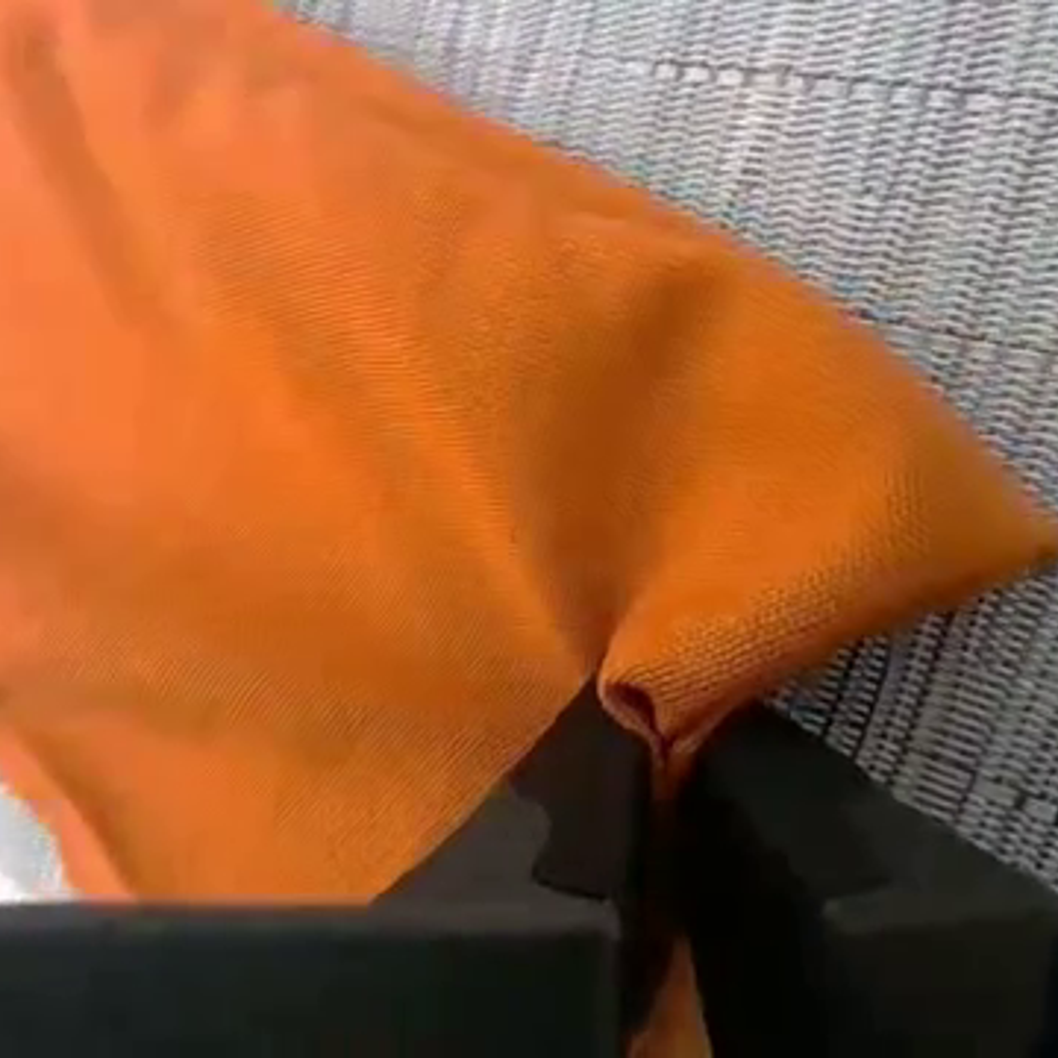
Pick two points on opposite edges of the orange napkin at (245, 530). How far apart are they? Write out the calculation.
Actual span ≈ 13.0 cm
Edges: (72, 878), (457, 108)
Span in pixels = sqrt((457 - 72)^2 + (878 - 108)^2) = 861 px
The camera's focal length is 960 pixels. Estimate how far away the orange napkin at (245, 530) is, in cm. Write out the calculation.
Depth = focal length * actual span / span in pixels = 960 * 13.0 / 861 = 14.5 cm
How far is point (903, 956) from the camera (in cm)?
4.5
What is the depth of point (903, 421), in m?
0.096
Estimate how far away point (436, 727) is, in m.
0.123
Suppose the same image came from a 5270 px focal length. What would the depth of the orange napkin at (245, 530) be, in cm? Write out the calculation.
Depth = focal length * actual span / span in pixels = 5270 * 13.0 / 861 = 79.6 cm
